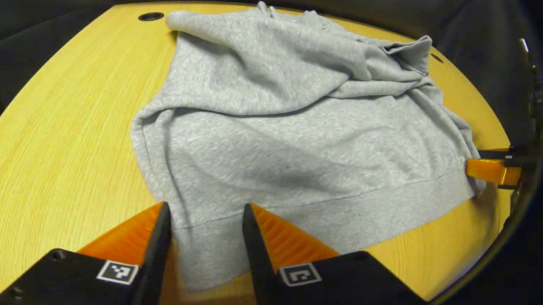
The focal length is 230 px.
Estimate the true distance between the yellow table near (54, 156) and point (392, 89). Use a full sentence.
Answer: A straight line from the yellow table near (54, 156) to point (392, 89) would be 36.9 cm long.
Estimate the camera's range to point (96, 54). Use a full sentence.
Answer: Seen from the camera, point (96, 54) lies at a depth of 21.5 cm.
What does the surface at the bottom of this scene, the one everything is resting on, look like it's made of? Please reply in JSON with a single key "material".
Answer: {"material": "wood or a wood-look laminate"}
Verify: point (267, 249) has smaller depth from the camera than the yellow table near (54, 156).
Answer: Yes
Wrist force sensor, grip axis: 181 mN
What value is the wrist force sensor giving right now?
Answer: 181 mN
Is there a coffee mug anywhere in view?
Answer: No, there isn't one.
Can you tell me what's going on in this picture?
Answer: A rumpled grey piece of fabric, possibly a sweatshirt, lies partly folded on a light wood-grain table, with black and orange gripper fingers at the bottom and another gripper reaching in from the right.
